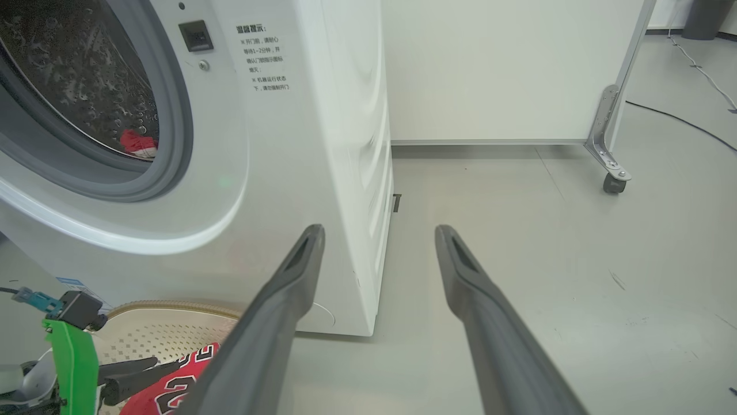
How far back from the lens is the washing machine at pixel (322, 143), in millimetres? The washing machine at pixel (322, 143) sits about 254 millimetres away.
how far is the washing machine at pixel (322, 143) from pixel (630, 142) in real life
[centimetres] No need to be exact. Best guess: 115 centimetres.
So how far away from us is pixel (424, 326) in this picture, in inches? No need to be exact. 20 inches, roughly.
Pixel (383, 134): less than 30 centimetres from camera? no
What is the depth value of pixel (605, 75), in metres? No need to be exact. I'd say 0.69 metres.
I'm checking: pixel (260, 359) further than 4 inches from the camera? no
